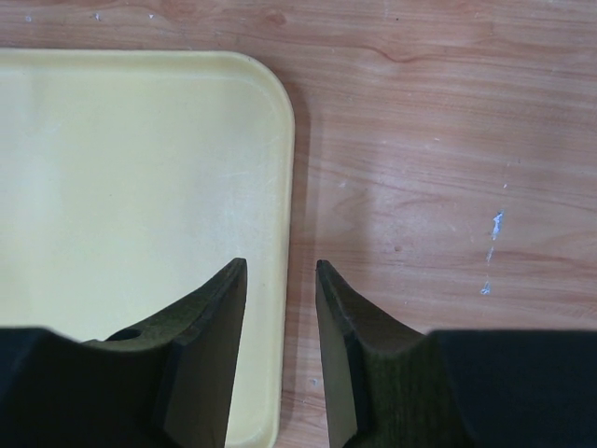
How much distance separates the camera from point [503, 91]? Around 0.162 m.
Judging from the image, how far is point [503, 91] from point [175, 79]? Somewhere around 0.156 m.
distance camera point [229, 91] It's roughly 0.179 m from the lens.
Give me the range from the camera to point [285, 241]. Maybe 0.185 m.
Distance, point [229, 91] to point [285, 241]? Just about 0.080 m.
Please report the distance between the lens and point [528, 244]. About 0.171 m.
If I'm looking through this camera, how far away is point [99, 83]? About 0.188 m from the camera.
What depth would a depth sensor at the camera report for point [175, 79]? Depth: 0.182 m.
